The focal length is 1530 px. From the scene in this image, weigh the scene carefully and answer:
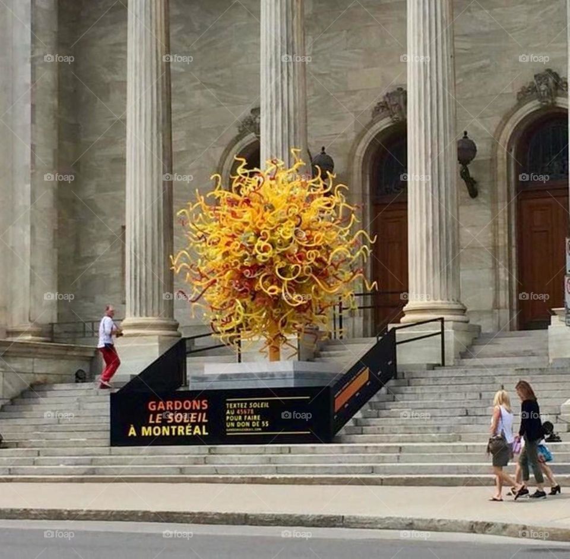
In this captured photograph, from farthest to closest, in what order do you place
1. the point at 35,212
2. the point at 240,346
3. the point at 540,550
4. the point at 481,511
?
the point at 35,212, the point at 240,346, the point at 481,511, the point at 540,550

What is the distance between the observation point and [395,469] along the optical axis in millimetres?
22438

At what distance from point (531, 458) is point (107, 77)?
72.0ft

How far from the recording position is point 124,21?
3859 cm

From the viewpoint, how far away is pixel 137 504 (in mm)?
20297

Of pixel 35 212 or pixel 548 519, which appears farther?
pixel 35 212

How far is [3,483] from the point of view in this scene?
83.4 feet

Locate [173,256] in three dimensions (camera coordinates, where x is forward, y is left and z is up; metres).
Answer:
(34.09, 2.49, 0.51)

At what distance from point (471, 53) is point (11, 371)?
12494 mm

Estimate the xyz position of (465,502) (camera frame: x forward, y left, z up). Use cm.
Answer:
(1914, -226, -278)

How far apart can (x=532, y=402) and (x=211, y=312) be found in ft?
32.0

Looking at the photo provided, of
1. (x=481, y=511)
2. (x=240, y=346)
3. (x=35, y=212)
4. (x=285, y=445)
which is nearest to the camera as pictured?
(x=481, y=511)

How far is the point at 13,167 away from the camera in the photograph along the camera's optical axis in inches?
1405

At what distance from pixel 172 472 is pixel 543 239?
1252 cm

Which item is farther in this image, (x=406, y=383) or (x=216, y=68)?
(x=216, y=68)

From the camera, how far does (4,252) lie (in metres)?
35.5

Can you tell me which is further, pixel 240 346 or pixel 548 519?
pixel 240 346

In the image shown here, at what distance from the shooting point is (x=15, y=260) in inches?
1400

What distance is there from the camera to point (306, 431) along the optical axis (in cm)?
2462

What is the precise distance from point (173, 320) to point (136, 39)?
605 centimetres

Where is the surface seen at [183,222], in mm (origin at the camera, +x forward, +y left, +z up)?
(29219, 1944, 1094)

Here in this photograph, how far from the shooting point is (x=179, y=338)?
32031 millimetres

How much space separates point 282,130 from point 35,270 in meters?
8.24
